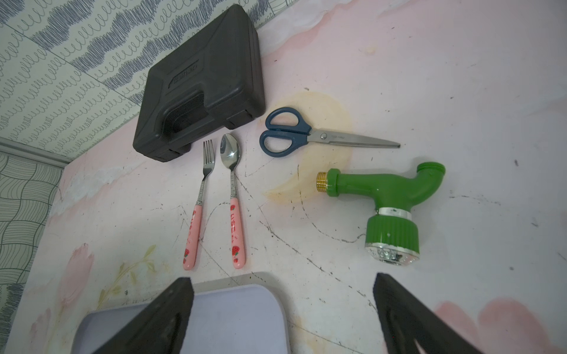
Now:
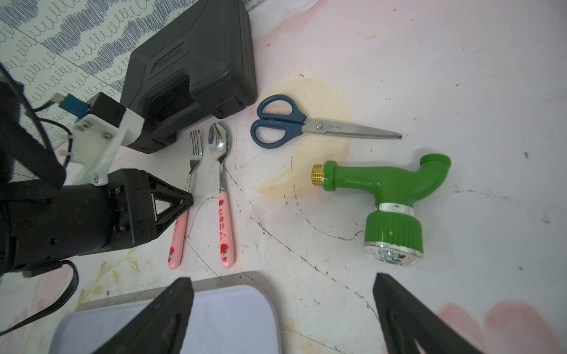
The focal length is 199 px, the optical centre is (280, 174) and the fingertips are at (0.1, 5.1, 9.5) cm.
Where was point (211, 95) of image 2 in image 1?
[223, 108]
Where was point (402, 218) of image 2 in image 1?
[399, 221]
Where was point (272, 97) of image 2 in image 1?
[279, 109]
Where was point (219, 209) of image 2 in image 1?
[231, 214]
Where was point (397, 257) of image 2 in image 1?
[394, 257]
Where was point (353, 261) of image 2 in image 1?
[355, 262]
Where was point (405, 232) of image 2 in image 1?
[401, 234]
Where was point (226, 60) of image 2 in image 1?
[237, 77]
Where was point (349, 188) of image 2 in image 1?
[351, 194]
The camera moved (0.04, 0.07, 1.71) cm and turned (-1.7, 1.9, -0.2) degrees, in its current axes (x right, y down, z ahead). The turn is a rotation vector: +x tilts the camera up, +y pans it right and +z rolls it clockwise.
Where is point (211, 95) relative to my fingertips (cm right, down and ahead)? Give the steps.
Match in image 1: (223, 108)
Lens distortion: small
With the camera's turn undone = (223, 108) rotated by (1.7, -1.9, 0.2) degrees = (215, 100)
Parallax in y = 100 - 95 = 5 px, too small to triangulate
Estimated depth ≈ 25.2 cm
Right of the camera ≈ -8.8 cm
Down from the camera ≈ -9.4 cm
From the fingertips = (right, down, depth) - fingertips = (-8.8, -9.4, 25.2) - (0.1, 5.1, 9.5) = (-8.9, -14.5, 15.7) cm
Would the fingertips close on that exact spot? no
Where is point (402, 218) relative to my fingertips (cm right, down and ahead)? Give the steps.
Match in image 1: (399, 221)
Lens distortion: small
With the camera's turn undone = (399, 221) rotated by (1.7, -1.9, 0.2) degrees = (389, 214)
Parallax in x = 389 - 402 = -13 px
Pixels from centre = 389 - 280 = 109 px
Depth = (focal length · move right - pixels from centre · move ahead) / parallax = (199 · 0.04 - 109 · 1.71) / (-13) = (7.96 - 186.39) / (-13) = -178.43 / (-13) = 13.7 cm
Right of the camera = (x - centre x) · depth / focal length = (402 - 280) · 13.7 / 199 = 8.4 cm
Down from the camera = (y - centre y) · depth / focal length = (218 - 174) · 13.7 / 199 = 3.0 cm
From the fingertips = (right, down, depth) - fingertips = (8.4, 3.0, 13.7) - (0.1, 5.1, 9.5) = (8.3, -2.1, 4.2) cm
Would the fingertips close on that exact spot? no
